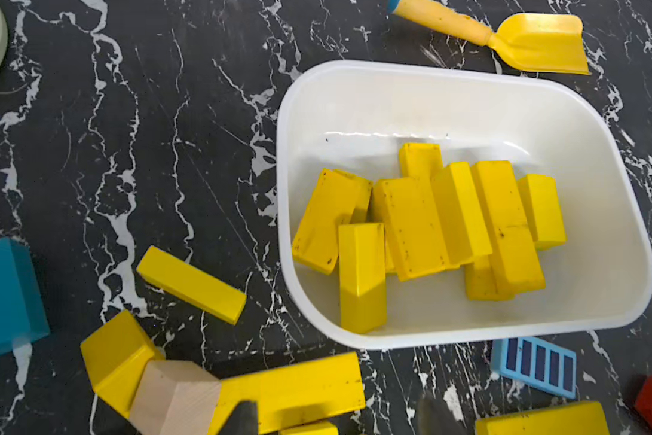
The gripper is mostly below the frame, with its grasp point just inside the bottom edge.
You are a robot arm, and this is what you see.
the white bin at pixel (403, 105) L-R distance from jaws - right by 4.3 centimetres
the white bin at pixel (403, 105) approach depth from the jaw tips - 22.0 centimetres
